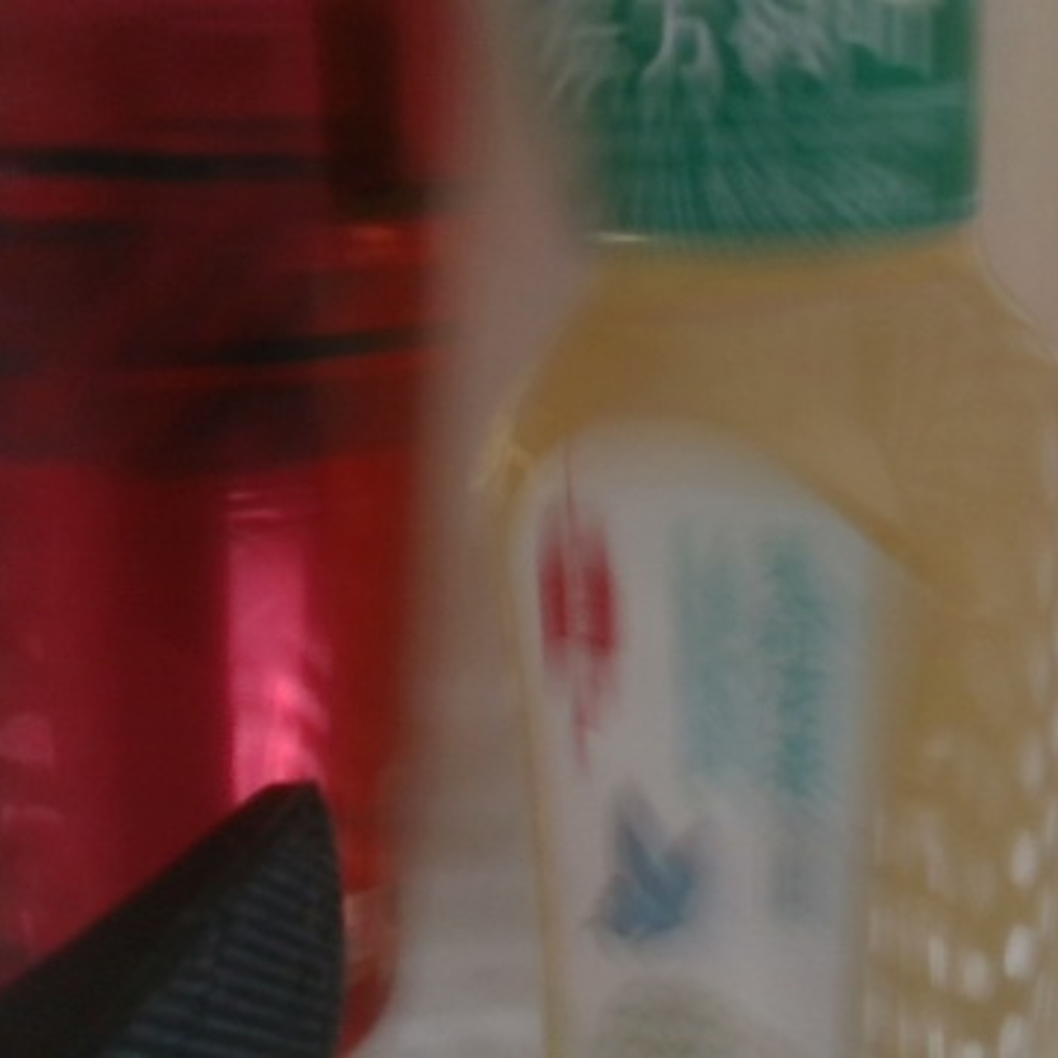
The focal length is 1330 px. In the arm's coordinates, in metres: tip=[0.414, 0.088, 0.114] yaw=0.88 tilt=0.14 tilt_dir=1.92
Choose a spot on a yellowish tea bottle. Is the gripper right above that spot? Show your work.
Yellowish tea bottle: at (768, 530)
Where the gripper would land: (702, 631)
Gap right in the picture: about 0.009 m
Gap up in the picture: about 0.014 m
Picture right, in the arm's axes = (cos(yaw), sin(yaw)) = (cos(0.88), sin(0.88)) = (0.637, 0.771)
Picture up, in the arm's axes = (-sin(yaw), cos(yaw)) = (-0.771, 0.637)
Move = gap right * picture right + gap up * picture up = 0.009 * (0.637, 0.771) + 0.014 * (-0.771, 0.637) = (-0.005, 0.016) m
Target = tip + move = (0.414, 0.088) + (-0.005, 0.016) = (0.409, 0.104) m
Length of the move = sqrt((-0.005)^2 + 0.016^2) = 0.017 m
Lined up (within 0.02 m)? 0.017 < 0.02, so yes
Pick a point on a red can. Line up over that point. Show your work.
Red can: at (180, 442)
Where the gripper would land: (702, 631)
Gap right in the picture: about -0.072 m
Gap up in the picture: about 0.029 m
Picture right, in the arm's axes = (cos(yaw), sin(yaw)) = (cos(0.88), sin(0.88)) = (0.637, 0.771)
Picture up, in the arm's axes = (-sin(yaw), cos(yaw)) = (-0.771, 0.637)
Move = gap right * picture right + gap up * picture up = -0.072 * (0.637, 0.771) + 0.029 * (-0.771, 0.637) = (-0.068, -0.037) m
Target = tip + move = (0.414, 0.088) + (-0.068, -0.037) = (0.346, 0.051) m
Length of the move = sqrt((-0.068)^2 + (-0.037)^2) = 0.077 m
Already lined up (within 0.02 m)? 0.077 >= 0.02, so no
